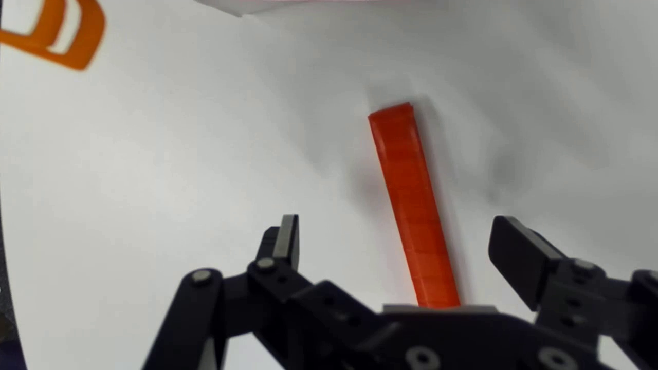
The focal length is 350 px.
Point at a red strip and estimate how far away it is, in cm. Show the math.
Pixel: (416, 205)
Opposite edges: (394, 213), (436, 203)
Apparent span = √((436 - 394)² + (213 - 203)²) = 43 px
Physical span ≈ 2.1 cm
Depth = focal length × physical span / apparent span = 350 × 2.1 / 43 = 17.1 cm
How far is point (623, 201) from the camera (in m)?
0.16
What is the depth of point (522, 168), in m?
0.17
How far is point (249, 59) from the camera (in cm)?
18.2
